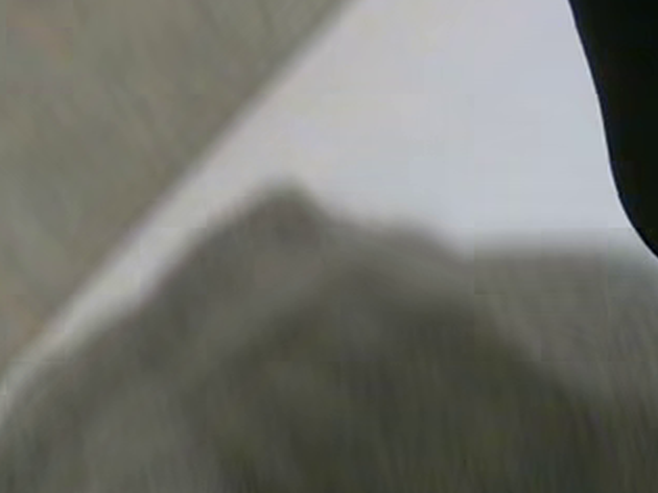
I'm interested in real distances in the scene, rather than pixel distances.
dist the spot at 249,130 to the spot at 122,113: 9.0 centimetres
the spot at 122,113 camera distance: 55.8 centimetres
the spot at 441,53 range from camera: 44.0 centimetres
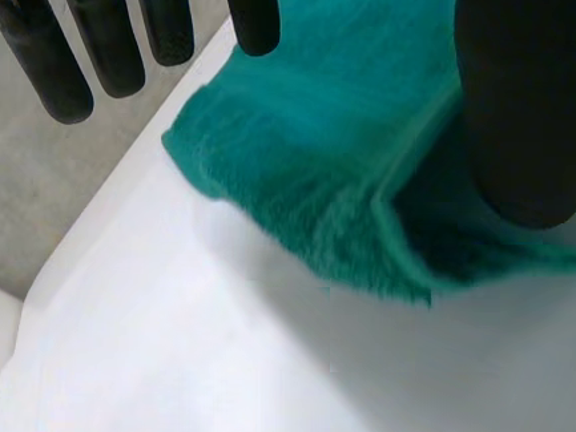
dist the spot at 213,57 to the spot at 197,217: 28.9 centimetres
the spot at 197,217 camera distance: 31.0 centimetres
the spot at 213,57 range from camera: 54.3 centimetres
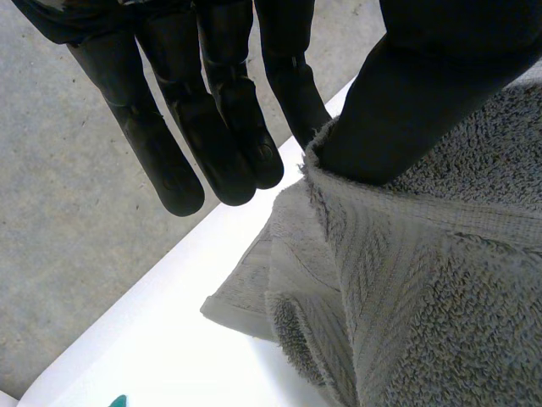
dist the spot at 71,187 to the spot at 8,246: 13.1 centimetres
the spot at 368,45 camera distance: 75.2 centimetres
the spot at 224,359 range from camera: 26.7 centimetres
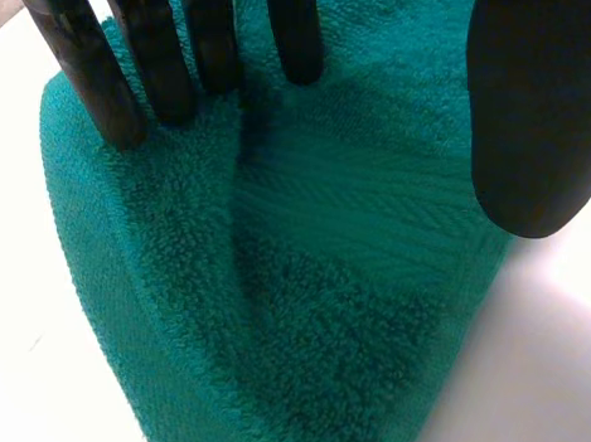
dist the spot at 57,317 to the spot at 9,226: 8.7 centimetres
the spot at 33,335 camera distance: 18.2 centimetres
the spot at 11,256 range from camera: 22.3 centimetres
